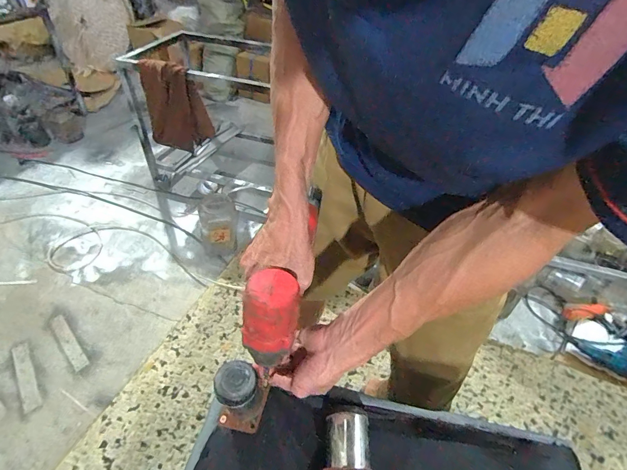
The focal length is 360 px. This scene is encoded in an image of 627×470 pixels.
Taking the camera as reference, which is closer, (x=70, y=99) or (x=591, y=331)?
(x=591, y=331)

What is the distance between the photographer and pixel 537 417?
1064mm

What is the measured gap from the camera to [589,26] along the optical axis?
142 mm

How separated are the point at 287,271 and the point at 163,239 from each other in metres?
1.36

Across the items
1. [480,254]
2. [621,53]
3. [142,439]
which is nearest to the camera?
[621,53]

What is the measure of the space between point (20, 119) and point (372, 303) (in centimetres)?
267.7

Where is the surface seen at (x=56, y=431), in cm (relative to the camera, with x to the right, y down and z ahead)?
(-72.4, 55.6, 102.1)

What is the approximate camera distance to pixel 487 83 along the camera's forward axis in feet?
0.56

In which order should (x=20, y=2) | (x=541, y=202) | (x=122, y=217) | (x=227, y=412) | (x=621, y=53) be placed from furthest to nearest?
(x=20, y=2)
(x=122, y=217)
(x=227, y=412)
(x=541, y=202)
(x=621, y=53)

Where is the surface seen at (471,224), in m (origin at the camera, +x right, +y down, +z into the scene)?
(0.144, -0.010, 0.329)

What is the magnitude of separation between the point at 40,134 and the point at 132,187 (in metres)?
0.83

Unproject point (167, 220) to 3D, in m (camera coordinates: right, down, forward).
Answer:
(-0.686, -0.069, 1.703)

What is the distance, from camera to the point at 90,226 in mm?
1628

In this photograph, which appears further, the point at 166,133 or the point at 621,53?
the point at 166,133

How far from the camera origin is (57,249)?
1.53 metres

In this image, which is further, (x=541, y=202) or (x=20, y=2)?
(x=20, y=2)

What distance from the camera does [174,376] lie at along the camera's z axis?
112.3cm

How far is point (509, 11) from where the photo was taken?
14.6 cm

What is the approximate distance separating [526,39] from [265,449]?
492 mm

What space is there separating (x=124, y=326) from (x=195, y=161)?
866 millimetres

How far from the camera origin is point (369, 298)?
1.319ft

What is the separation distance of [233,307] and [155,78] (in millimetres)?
923

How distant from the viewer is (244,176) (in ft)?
6.01
